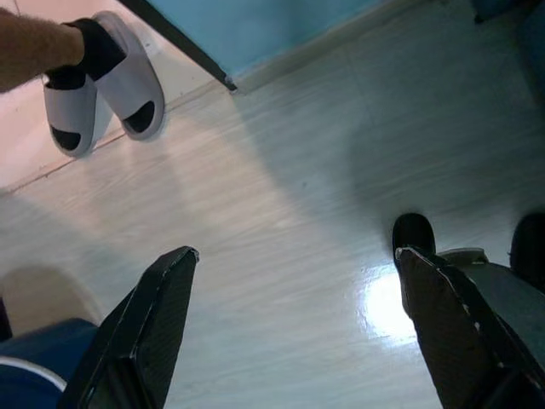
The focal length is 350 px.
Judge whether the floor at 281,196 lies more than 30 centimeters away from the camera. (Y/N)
Y.
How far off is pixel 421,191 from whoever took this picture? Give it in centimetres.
56.8 centimeters.
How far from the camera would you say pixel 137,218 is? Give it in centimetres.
66.8 centimeters.
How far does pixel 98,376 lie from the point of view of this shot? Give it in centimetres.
6.2 centimeters.
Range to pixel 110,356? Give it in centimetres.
6.5 centimeters.
